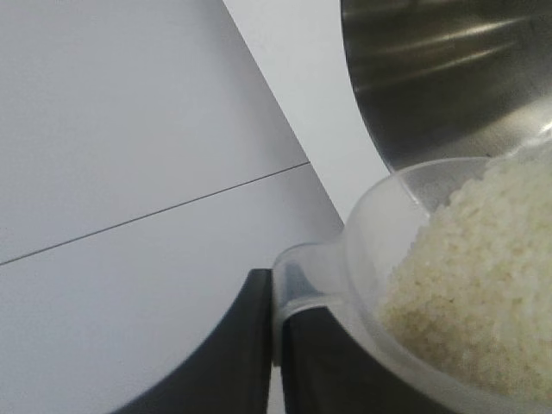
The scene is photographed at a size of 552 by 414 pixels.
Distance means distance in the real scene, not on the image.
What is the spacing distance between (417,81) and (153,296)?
352mm

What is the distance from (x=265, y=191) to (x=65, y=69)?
0.284 metres

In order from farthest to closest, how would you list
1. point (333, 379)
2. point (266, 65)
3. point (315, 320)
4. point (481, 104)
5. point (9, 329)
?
point (266, 65) → point (9, 329) → point (481, 104) → point (315, 320) → point (333, 379)

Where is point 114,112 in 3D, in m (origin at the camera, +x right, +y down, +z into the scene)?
(-0.202, -0.100, 0.540)

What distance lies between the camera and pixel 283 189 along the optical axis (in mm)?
565

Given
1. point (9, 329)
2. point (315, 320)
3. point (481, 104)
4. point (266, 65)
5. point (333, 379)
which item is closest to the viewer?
point (333, 379)

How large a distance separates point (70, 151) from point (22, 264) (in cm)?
13.5

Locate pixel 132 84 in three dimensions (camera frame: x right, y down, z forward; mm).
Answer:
(-188, -140, 566)

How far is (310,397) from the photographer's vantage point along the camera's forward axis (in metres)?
0.064

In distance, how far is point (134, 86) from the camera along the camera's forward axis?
1.855 feet

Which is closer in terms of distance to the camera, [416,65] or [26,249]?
[416,65]

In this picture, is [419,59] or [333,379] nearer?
[333,379]

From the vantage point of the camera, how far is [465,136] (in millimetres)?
208

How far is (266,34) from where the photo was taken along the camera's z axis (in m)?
0.519

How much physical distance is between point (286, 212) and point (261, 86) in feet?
0.637

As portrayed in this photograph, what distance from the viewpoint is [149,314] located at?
44.9 cm

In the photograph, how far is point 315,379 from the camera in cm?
7.0

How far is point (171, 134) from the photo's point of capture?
552 millimetres

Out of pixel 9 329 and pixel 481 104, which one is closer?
pixel 481 104

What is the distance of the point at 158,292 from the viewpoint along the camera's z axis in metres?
0.461

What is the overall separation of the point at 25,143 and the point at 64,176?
56 millimetres

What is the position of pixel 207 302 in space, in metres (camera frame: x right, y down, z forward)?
(-0.078, 0.113, 0.472)

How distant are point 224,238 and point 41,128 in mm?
239
